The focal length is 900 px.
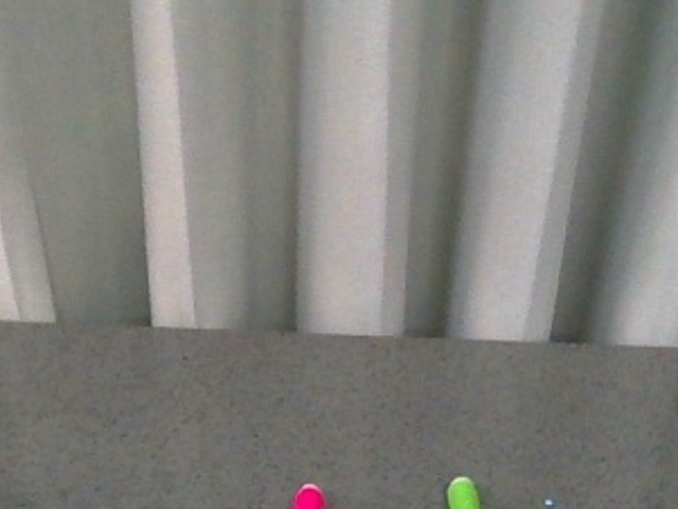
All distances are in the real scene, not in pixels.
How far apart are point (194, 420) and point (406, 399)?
13.6 cm

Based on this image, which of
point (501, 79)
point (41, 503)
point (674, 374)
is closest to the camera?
point (41, 503)

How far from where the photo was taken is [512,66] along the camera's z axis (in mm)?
567

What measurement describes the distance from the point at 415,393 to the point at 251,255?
159mm

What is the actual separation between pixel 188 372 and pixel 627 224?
1.031 feet

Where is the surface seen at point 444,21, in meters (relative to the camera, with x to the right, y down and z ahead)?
(0.066, -0.148, 0.586)

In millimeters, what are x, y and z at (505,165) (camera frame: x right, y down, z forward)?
(106, -57, 595)

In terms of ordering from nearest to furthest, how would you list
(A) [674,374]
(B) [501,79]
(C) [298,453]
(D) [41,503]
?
(D) [41,503] < (C) [298,453] < (B) [501,79] < (A) [674,374]

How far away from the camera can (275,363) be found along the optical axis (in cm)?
60.8

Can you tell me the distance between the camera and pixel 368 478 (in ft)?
1.654

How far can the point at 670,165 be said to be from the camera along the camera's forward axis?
23.29 inches

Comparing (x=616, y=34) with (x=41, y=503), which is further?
(x=616, y=34)

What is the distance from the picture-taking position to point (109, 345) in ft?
2.024

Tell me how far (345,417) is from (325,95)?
0.664ft

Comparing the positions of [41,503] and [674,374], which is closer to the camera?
[41,503]

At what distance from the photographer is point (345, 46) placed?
0.554 metres

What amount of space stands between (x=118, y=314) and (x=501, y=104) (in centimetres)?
32.0

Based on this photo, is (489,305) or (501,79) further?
(489,305)

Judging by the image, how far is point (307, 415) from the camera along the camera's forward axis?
1.823 ft

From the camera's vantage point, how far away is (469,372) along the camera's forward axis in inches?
24.07

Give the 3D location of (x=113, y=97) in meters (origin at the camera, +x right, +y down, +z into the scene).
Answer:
(-0.154, -0.106, 0.604)

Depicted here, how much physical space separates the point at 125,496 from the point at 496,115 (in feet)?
1.070

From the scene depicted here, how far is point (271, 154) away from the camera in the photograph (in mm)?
626
